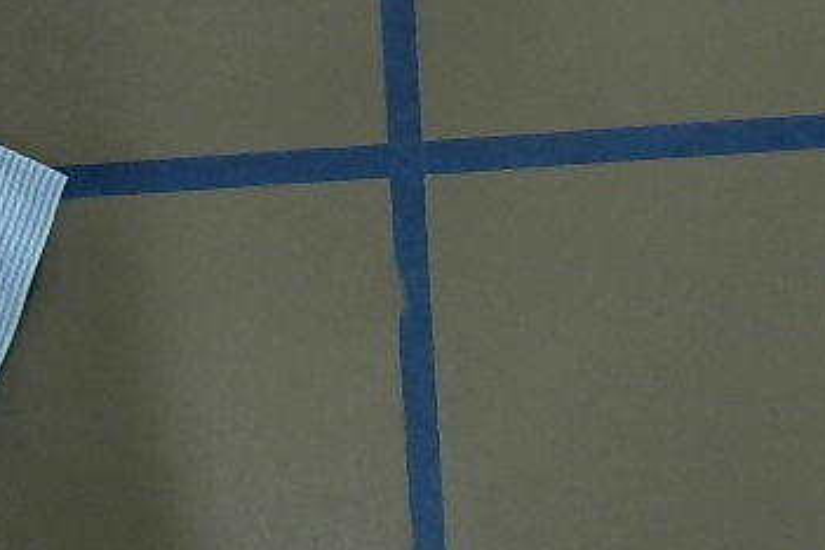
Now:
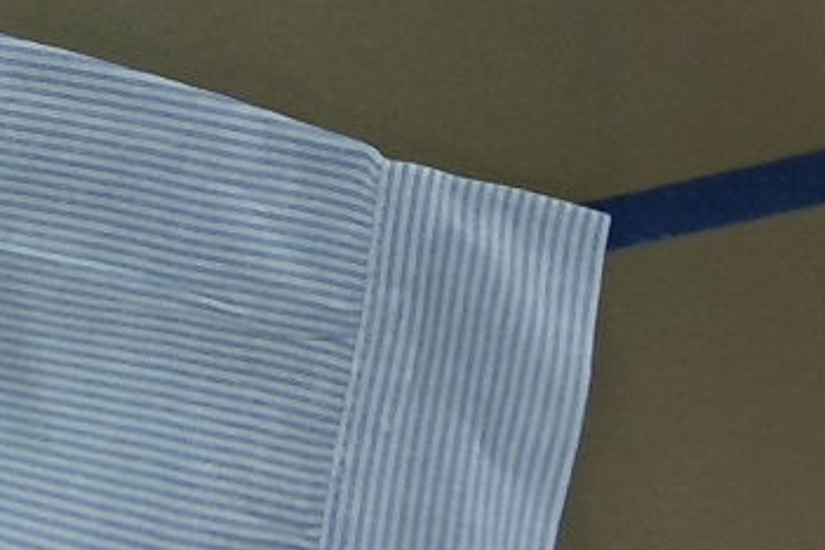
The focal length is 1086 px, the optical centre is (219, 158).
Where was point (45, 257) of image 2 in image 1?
out of view
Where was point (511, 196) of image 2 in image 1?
[6, 154]
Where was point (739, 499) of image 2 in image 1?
[112, 365]
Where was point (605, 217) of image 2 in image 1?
[63, 177]
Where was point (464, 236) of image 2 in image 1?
out of view
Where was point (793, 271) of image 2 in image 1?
[168, 229]
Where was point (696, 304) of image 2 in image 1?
[108, 240]
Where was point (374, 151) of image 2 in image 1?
out of view
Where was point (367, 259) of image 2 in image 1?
out of view
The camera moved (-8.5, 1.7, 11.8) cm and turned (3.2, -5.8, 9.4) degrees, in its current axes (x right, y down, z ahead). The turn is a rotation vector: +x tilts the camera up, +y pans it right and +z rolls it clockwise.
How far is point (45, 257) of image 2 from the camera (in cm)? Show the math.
Same point in image 1: out of view, so can't triangulate
Depth by eye ≈ 22.1 cm
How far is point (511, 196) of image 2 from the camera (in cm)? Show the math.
Same point in image 1: (6, 154)
Lens distortion: small
Without the rotation = (6, 154) rotated by (-3.2, 5.8, -9.4) degrees = (125, 240)
Shift in x = 125 - 511 = -386 px
Pixels from centre = 125 - 219 = -94 px
Depth = (focal length * move right - pixels from centre * move ahead) / shift = (1086 * (-8.5) - (-94) * 11.8) / (-386) = (-9231 - (-1109.2)) / (-386) = -8121.8 / (-386) = 21.0 cm
